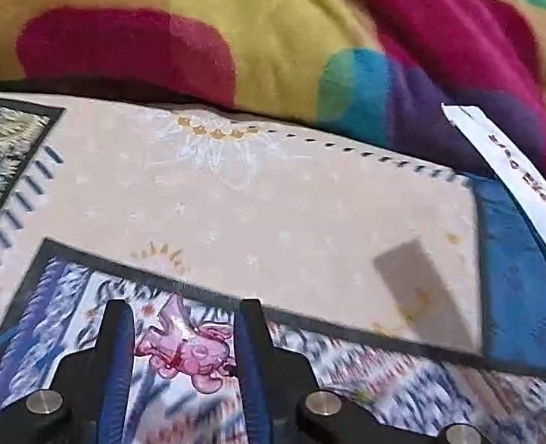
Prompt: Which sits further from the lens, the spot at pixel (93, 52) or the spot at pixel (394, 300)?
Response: the spot at pixel (93, 52)

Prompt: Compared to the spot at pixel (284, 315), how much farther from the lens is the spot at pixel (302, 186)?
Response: approx. 3.7 cm

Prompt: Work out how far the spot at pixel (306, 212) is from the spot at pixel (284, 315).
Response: approx. 5.0 cm

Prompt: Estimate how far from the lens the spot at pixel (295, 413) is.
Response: approx. 8.0 cm

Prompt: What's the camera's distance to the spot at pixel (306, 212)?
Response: approx. 20.5 cm

